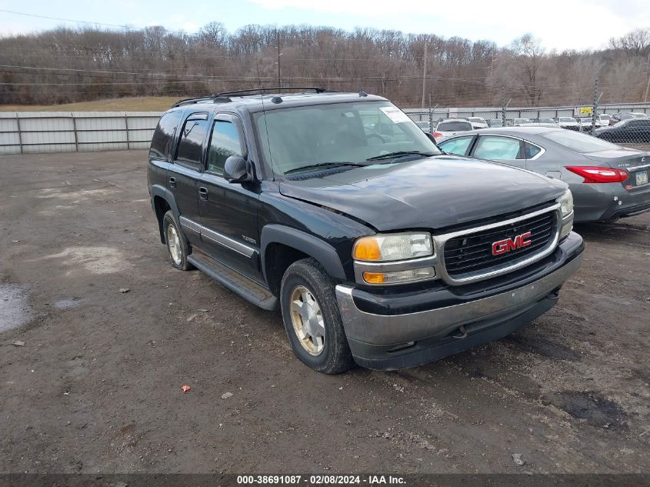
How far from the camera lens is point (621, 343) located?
4086mm

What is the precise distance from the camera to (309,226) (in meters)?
3.50

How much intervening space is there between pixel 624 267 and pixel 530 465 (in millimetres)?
4068

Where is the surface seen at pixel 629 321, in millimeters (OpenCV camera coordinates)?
(2618, 674, 4477)

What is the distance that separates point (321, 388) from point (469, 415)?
1012 mm

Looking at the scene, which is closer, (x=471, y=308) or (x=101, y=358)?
(x=471, y=308)

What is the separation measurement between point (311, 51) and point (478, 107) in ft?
66.6

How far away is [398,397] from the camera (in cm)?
350

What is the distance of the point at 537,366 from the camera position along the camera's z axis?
3.77 metres

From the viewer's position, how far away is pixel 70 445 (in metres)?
3.19

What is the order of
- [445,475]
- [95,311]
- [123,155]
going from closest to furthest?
[445,475]
[95,311]
[123,155]

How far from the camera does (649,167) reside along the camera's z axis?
7102mm

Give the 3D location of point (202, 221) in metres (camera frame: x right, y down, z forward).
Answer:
(-1.24, -0.23, 5.27)

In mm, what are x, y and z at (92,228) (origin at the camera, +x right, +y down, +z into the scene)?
(-4254, -282, 9539)

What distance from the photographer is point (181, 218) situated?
5863 mm

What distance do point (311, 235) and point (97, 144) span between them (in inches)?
1292

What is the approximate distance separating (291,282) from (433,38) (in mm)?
72447

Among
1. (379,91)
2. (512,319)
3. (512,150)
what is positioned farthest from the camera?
(379,91)

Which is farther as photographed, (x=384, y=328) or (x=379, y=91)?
(x=379, y=91)

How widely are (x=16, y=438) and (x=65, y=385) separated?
26.7 inches

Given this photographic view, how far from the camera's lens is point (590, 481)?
2.64m

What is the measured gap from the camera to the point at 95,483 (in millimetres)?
2859

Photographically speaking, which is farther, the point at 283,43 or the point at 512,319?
the point at 283,43
